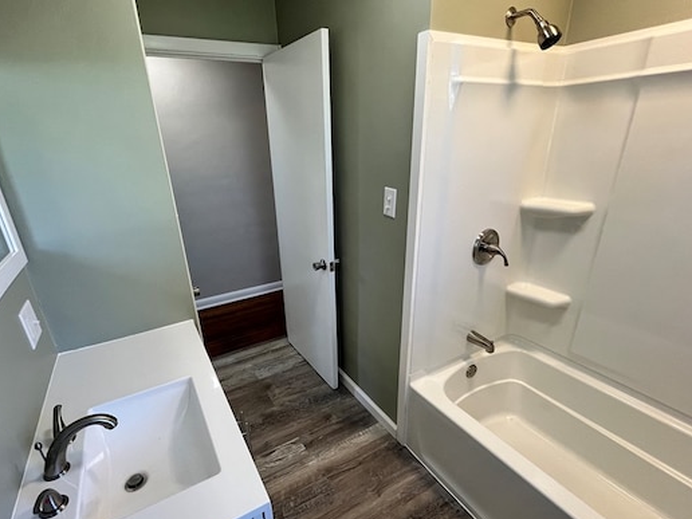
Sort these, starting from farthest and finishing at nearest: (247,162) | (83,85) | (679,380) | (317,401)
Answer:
(247,162) > (317,401) > (679,380) > (83,85)

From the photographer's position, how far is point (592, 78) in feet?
4.68

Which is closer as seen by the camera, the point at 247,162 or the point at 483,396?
the point at 483,396

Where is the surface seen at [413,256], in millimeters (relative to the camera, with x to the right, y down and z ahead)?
(265, -5, 1419)

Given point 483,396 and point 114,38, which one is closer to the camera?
point 114,38

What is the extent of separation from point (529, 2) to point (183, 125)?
2367 millimetres

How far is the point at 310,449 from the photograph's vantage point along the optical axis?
1714 mm

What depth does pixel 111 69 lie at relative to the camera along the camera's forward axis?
1122 mm

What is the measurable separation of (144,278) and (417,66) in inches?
49.4

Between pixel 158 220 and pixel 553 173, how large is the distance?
1665mm

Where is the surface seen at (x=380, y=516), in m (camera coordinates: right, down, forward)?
(0.14, 1.07, 1.41)

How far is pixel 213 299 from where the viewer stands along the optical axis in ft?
10.3

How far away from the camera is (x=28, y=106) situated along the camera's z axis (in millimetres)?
1036

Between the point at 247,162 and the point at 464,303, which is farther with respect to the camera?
the point at 247,162

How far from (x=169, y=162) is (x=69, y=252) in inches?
69.4

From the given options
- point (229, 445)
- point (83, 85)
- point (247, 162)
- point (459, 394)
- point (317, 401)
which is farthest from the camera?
point (247, 162)

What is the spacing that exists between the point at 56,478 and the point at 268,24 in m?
2.23

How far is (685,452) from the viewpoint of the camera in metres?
1.34

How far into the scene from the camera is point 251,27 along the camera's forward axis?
6.50 ft

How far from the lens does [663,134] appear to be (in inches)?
50.6

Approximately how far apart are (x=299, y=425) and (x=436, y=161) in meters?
1.49

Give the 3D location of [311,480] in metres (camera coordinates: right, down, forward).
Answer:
(-0.16, 1.02, 1.55)

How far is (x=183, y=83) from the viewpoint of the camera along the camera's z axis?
2.68 m
